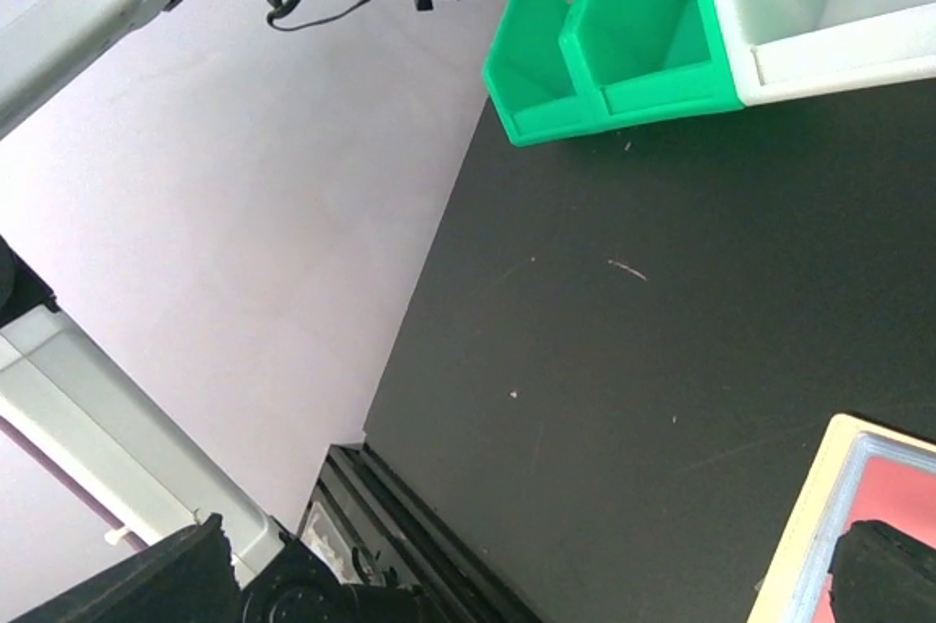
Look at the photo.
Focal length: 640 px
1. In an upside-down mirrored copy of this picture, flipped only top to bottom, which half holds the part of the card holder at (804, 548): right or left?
right
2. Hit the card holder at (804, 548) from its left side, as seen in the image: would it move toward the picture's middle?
no
